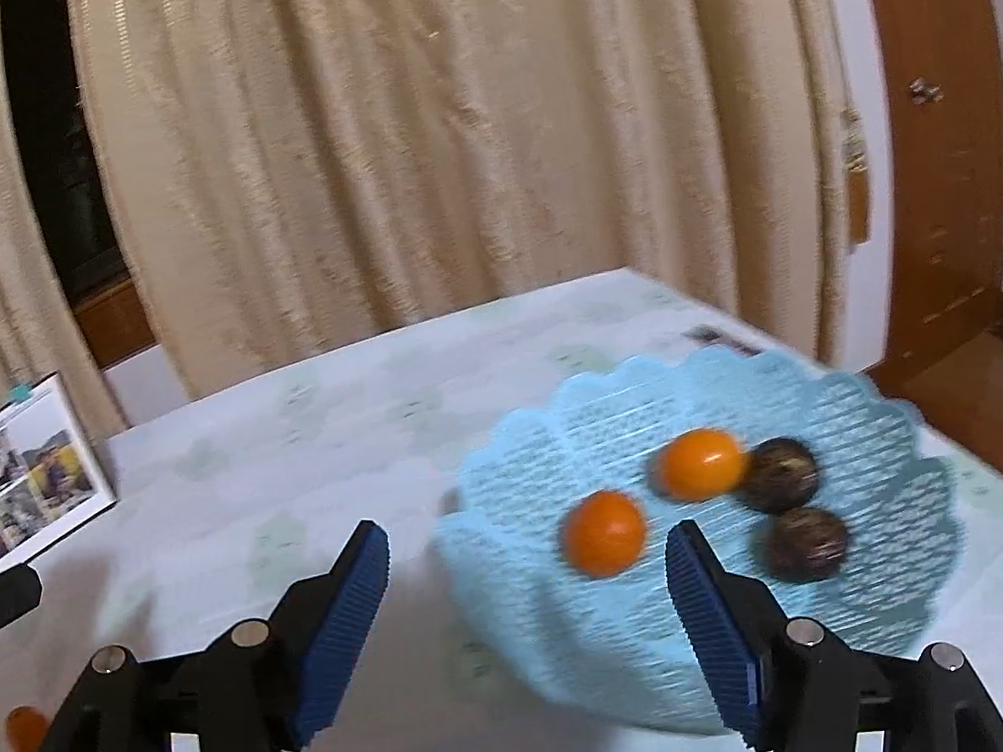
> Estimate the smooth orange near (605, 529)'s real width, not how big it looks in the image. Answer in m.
0.04 meters
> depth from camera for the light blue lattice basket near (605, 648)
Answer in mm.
190 millimeters
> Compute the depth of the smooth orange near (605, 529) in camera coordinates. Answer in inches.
8 inches
